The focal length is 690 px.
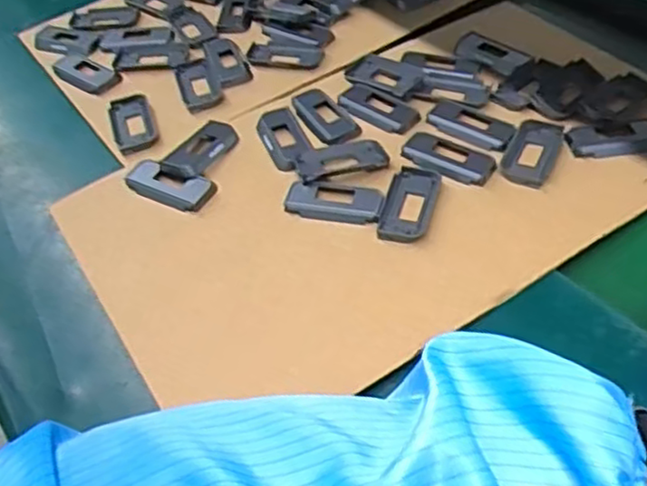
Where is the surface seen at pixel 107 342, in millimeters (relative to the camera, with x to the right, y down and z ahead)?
(-153, 70, 487)

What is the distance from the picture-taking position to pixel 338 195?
1.765 feet

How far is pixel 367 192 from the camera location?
0.532 metres

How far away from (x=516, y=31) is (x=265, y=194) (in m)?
0.315

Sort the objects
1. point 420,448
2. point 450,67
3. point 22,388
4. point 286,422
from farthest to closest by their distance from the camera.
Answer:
point 450,67
point 22,388
point 286,422
point 420,448

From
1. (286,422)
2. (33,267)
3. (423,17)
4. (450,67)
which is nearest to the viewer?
(286,422)

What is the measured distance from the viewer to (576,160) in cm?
55.1

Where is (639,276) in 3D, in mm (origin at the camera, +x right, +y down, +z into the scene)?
(218, 23, 475)

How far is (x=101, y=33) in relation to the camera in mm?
695

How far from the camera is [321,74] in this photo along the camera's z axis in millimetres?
641

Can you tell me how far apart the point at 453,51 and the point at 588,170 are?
0.189 meters

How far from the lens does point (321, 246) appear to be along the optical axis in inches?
20.13

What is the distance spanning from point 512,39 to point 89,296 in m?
0.452

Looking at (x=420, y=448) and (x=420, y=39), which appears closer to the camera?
(x=420, y=448)

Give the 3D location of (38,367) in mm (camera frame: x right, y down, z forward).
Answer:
(-197, 86, 476)

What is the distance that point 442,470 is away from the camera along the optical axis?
0.687ft

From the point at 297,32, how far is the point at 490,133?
23.4 centimetres

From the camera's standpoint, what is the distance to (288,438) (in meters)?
0.239

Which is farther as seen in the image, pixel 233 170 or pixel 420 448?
pixel 233 170

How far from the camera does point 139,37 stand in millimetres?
695

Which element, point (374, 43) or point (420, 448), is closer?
point (420, 448)

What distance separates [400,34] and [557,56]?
0.502ft

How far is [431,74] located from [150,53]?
28.0 centimetres
